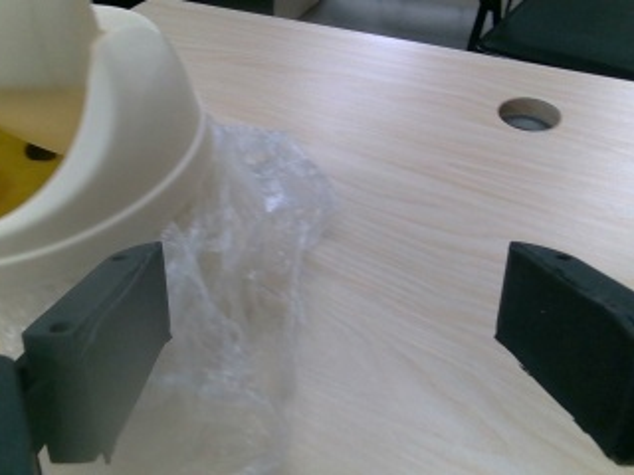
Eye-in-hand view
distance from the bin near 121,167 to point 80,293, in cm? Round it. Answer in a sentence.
A straight line from the bin near 121,167 to point 80,293 would be 8 cm long.

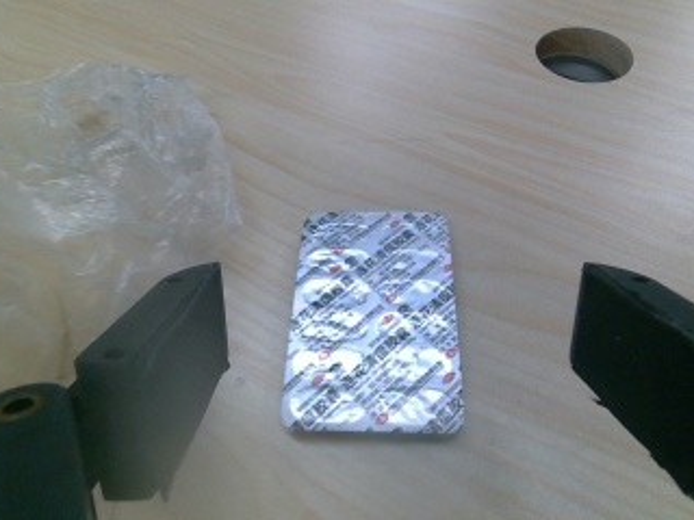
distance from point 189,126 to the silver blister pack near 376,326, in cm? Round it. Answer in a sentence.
A straight line from point 189,126 to the silver blister pack near 376,326 would be 12 cm long.

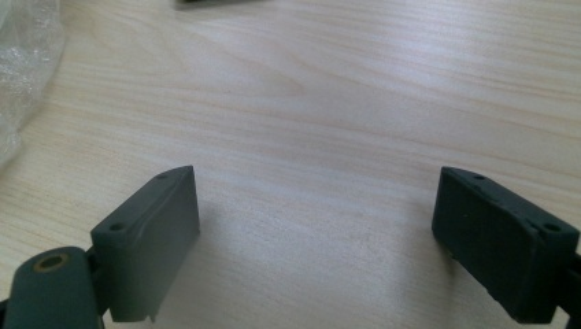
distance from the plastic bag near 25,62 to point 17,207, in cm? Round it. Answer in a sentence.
A straight line from the plastic bag near 25,62 to point 17,207 would be 7 cm long.

